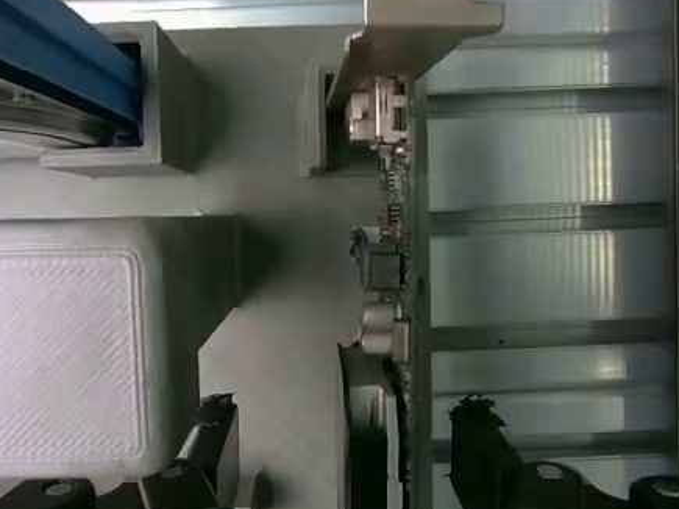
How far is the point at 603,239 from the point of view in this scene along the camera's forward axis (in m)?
0.21

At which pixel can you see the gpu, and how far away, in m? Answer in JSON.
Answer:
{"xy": [386, 311], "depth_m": 0.135}

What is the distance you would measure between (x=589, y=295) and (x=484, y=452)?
0.358 feet

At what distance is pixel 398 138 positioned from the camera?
125 mm

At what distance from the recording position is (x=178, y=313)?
0.07 meters

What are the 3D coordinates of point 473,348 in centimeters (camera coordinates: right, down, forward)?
(4.6, 3.2, 21.5)

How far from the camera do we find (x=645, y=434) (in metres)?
0.22

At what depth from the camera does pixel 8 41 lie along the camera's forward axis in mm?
93

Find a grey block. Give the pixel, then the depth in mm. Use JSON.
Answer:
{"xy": [39, 344], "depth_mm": 63}

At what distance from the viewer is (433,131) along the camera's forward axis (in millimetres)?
208

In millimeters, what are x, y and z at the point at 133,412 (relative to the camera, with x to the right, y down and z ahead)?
(-22, 17, 64)

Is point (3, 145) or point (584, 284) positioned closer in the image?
point (3, 145)

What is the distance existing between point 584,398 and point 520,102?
10.4 centimetres

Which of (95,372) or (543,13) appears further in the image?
(543,13)

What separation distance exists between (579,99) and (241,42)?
0.375 feet

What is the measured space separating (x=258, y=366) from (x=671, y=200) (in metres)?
0.14

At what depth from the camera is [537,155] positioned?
20.9 centimetres

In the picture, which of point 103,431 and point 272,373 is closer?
point 103,431

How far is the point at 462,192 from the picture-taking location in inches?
8.27
